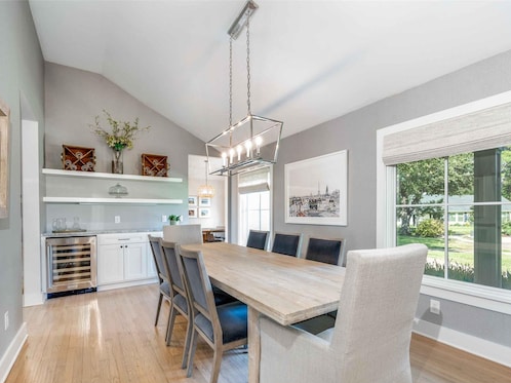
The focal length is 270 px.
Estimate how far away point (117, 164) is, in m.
4.633
